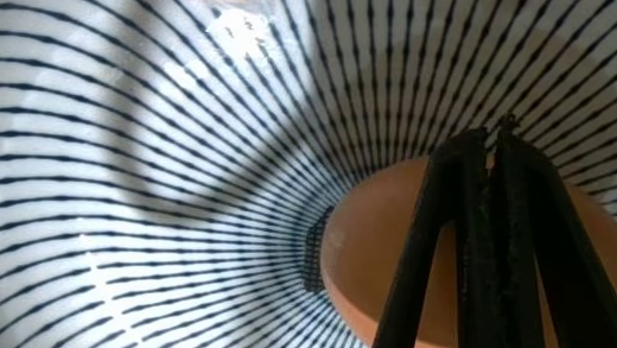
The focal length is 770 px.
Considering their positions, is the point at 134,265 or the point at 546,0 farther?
the point at 134,265

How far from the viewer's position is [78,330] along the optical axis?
0.179 metres

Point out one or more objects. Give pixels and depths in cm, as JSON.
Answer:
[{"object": "striped bowl", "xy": [127, 127], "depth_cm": 16.2}]

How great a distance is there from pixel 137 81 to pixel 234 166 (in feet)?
0.083

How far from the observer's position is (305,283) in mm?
175

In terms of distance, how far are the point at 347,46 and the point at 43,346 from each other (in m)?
0.093

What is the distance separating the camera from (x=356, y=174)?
0.162m

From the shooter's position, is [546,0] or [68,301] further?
[68,301]

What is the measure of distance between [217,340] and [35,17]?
8.2 cm

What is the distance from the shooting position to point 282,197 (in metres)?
0.166

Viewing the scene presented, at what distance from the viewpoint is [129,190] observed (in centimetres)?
16.8

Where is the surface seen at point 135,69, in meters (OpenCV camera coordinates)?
(-0.033, -0.020, 0.155)

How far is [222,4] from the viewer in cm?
14.7

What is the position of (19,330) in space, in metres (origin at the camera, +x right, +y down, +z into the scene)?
(-0.061, 0.033, 0.172)

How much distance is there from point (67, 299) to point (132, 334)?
17mm

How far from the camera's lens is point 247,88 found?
0.510 feet

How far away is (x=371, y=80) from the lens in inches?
5.98
